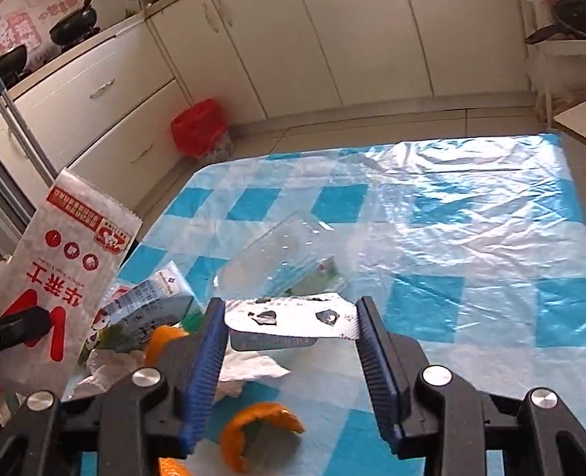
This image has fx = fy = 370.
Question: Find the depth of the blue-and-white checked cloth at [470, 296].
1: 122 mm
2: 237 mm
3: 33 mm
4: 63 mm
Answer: 2

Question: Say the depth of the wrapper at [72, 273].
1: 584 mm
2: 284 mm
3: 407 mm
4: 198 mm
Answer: 4

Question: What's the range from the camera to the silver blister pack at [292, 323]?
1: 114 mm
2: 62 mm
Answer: 1

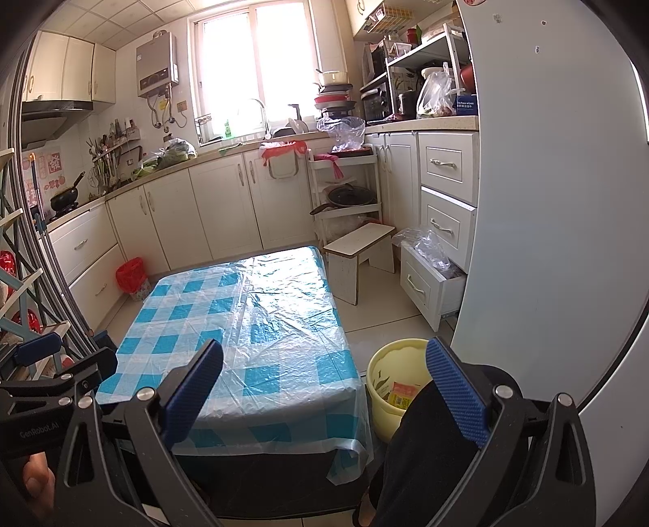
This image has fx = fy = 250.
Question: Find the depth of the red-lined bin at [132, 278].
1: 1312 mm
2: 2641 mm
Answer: 1

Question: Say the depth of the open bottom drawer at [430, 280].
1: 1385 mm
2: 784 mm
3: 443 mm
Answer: 2

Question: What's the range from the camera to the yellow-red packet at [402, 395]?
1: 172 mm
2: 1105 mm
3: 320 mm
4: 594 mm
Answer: 4

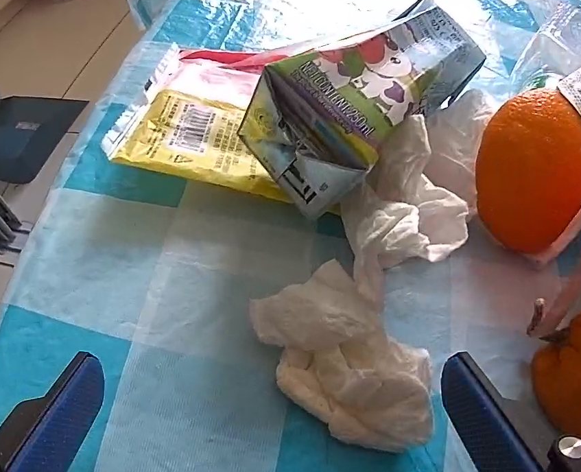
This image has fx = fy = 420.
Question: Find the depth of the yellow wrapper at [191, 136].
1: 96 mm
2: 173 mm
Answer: 2

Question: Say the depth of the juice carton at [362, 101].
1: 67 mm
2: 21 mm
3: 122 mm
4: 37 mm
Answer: 3

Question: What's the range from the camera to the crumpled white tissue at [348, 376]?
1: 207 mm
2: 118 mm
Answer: 2

